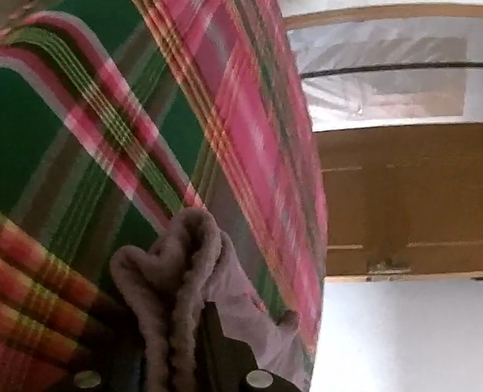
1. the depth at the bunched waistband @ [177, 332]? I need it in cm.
It's about 10.1 centimetres away.
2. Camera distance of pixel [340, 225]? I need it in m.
Approximately 1.549 metres.
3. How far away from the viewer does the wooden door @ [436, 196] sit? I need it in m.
It's about 1.507 metres away.
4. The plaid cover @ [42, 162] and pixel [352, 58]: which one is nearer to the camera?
It looks like the plaid cover @ [42, 162] is nearer.
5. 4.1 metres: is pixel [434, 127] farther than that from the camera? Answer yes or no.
No
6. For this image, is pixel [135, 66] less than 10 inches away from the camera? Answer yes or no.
Yes
